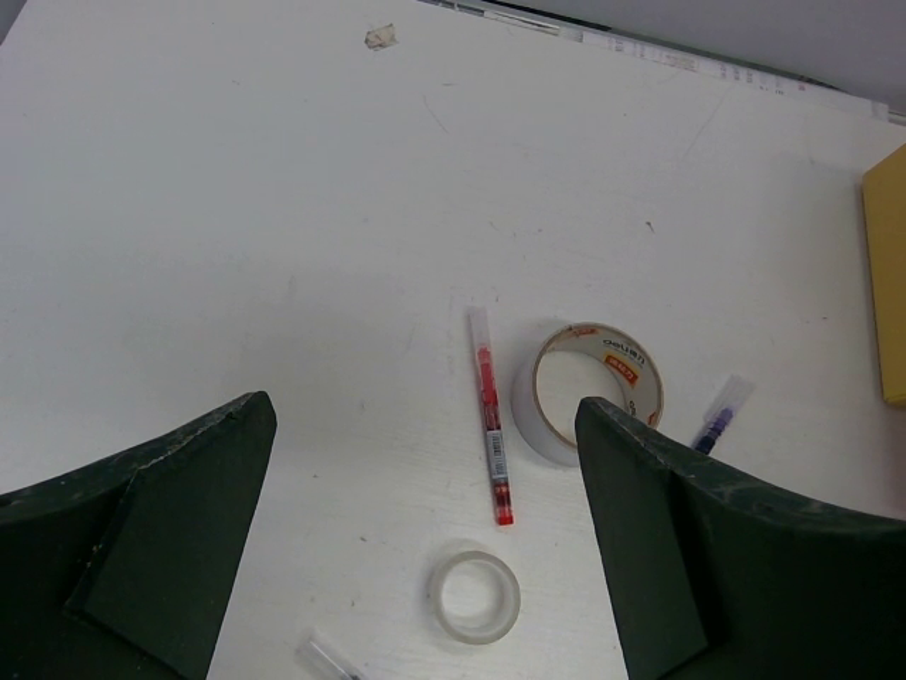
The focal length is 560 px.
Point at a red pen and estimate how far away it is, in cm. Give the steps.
Position in the image: (491, 417)
Edge pixels: (476, 310), (505, 525)
Apparent size = √((505 - 476)² + (525 - 310)²) = 217 px
Physical size ≈ 14.0 cm
Depth = focal length × physical size / apparent size = 560 × 14.0 / 217 = 36.1 cm
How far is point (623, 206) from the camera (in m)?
0.43
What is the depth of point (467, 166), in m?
0.42
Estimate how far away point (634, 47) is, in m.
0.50
